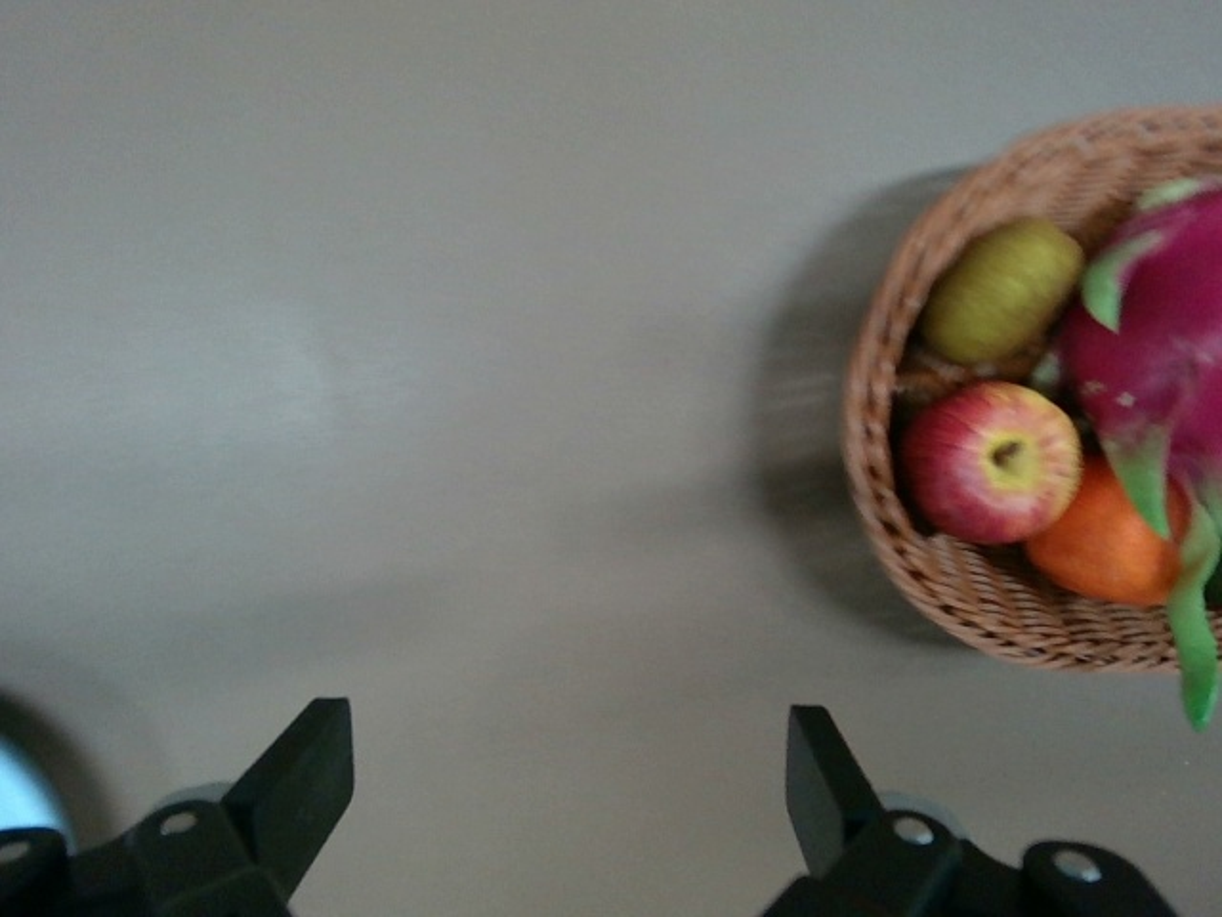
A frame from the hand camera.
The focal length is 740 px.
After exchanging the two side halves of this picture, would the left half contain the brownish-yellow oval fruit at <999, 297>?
Yes
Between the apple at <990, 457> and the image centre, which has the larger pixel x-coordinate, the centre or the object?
The object
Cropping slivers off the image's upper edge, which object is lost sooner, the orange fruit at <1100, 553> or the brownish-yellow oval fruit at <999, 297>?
The brownish-yellow oval fruit
